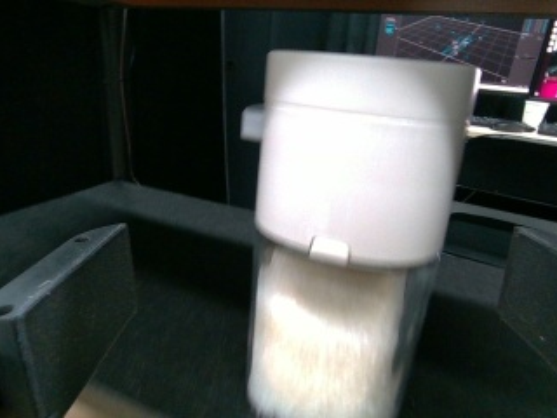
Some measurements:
(1) Determine the additional camera distance of the spot at (498, 255) over the spot at (530, 147). (Unit: m) Just the number.
Solution: 0.18
(2) How far from the camera would you say the spot at (491, 39) is (m)? Just the number.
Solution: 1.39
(3) Quick one: depth of the spot at (547, 96) (m)? Just the number.
Solution: 1.35
